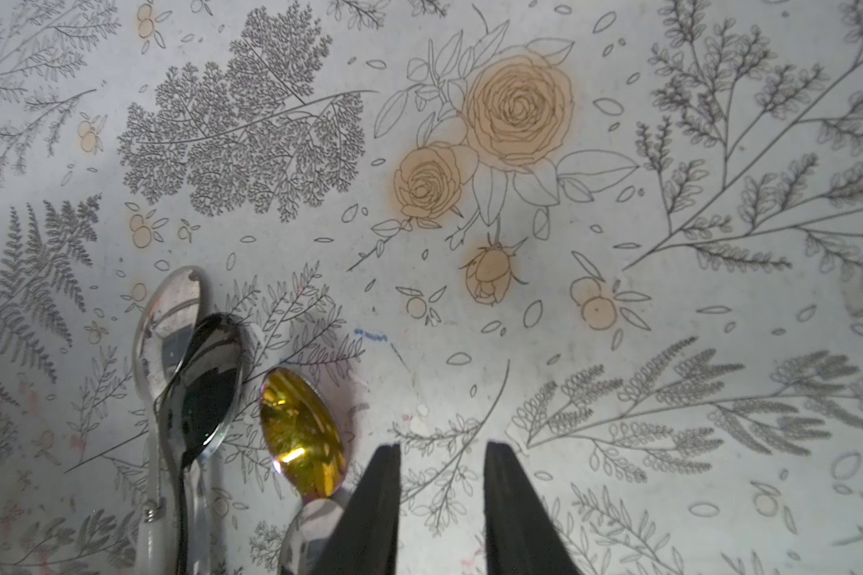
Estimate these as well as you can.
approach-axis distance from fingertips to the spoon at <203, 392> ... 5.2 centimetres
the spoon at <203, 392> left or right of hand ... left
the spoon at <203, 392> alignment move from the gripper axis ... left: 9.5 centimetres, then down: 3.3 centimetres
